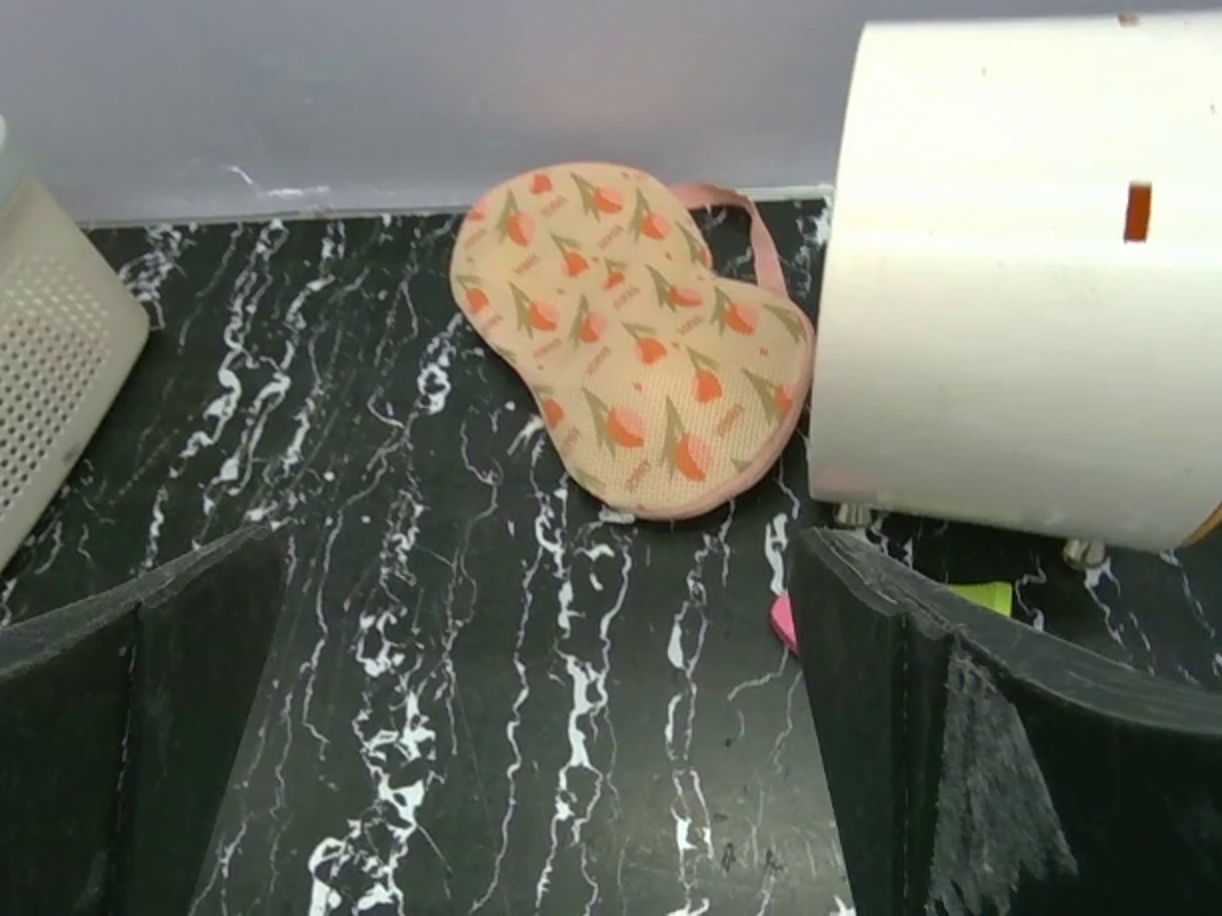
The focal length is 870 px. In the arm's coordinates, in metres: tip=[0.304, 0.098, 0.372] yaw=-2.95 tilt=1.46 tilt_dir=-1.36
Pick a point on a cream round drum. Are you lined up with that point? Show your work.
Cream round drum: at (1083, 251)
Going straight down, the gripper lands at: (695, 854)
Offset right in the image: about 0.171 m
Offset up in the image: about 0.157 m
Image right, in the arm's axes = (cos(yaw), sin(yaw)) = (cos(-2.95), sin(-2.95)) = (-0.982, -0.190)
Image up, in the arm's axes = (-sin(yaw), cos(yaw)) = (0.190, -0.982)
Move = offset right * image right + offset up * image up = 0.171 * (-0.982, -0.190) + 0.157 * (0.190, -0.982) = (-0.138, -0.187) m
Goal = tip + move = (0.304, 0.098) + (-0.138, -0.187) = (0.166, -0.089) m
Length of the move = sqrt((-0.138)^2 + (-0.187)^2) = 0.232 m
Lined up (within 0.02 m)? 0.232 >= 0.02, so no
